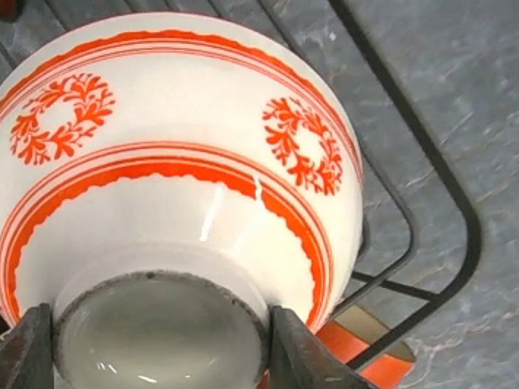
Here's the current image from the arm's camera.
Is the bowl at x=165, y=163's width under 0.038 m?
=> nope
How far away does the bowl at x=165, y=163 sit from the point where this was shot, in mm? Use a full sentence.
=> The bowl at x=165, y=163 lies at roughly 132 mm from the camera.
